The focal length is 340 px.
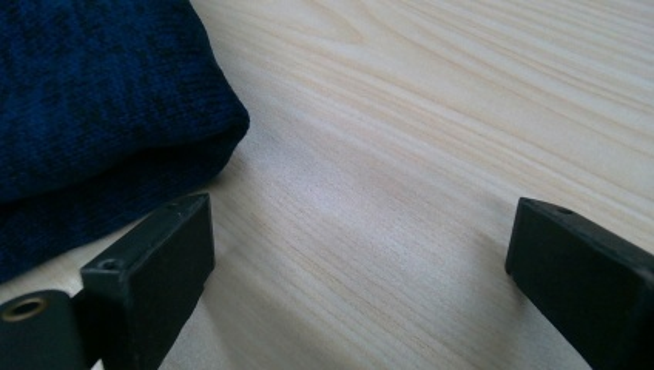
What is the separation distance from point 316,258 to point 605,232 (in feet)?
0.23

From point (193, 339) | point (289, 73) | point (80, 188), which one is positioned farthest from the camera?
point (289, 73)

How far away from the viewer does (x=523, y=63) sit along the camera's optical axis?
139mm

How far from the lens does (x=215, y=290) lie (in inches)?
3.81

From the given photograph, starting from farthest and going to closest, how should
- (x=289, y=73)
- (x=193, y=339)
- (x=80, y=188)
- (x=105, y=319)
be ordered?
(x=289, y=73) → (x=80, y=188) → (x=193, y=339) → (x=105, y=319)

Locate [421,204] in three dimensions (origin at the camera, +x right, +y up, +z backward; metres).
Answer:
(0.031, -0.006, -0.110)

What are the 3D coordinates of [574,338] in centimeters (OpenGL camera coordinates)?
(5.1, -3.2, -6.8)

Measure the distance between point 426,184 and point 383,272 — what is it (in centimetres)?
3.4

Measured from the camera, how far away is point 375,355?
8.8cm

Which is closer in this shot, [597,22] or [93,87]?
[93,87]

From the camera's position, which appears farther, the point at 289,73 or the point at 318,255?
the point at 289,73

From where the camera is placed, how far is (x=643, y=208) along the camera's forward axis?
0.358 ft

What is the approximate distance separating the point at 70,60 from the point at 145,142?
0.134 feet

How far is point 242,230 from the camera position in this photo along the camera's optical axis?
0.345 ft

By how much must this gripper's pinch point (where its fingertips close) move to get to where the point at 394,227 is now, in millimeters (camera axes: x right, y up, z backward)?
(13, -7, 6)

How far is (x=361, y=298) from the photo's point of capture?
0.10 m

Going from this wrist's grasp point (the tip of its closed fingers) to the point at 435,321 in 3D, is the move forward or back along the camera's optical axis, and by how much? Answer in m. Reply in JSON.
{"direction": "back", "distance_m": 0.019}

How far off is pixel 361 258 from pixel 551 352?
2.22 inches

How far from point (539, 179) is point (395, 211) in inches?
2.04

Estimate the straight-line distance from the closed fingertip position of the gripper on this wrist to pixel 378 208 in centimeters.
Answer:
0.9

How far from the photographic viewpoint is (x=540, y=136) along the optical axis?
0.12m

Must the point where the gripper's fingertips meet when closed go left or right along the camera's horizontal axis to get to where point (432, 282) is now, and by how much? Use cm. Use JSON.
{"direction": "right", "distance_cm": 2.2}

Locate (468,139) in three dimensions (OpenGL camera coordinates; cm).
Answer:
(5.2, 1.6, -12.2)

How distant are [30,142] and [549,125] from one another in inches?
6.76

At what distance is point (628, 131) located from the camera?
123mm

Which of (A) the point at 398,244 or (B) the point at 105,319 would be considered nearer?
(B) the point at 105,319

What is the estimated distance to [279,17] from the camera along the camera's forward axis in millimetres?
151
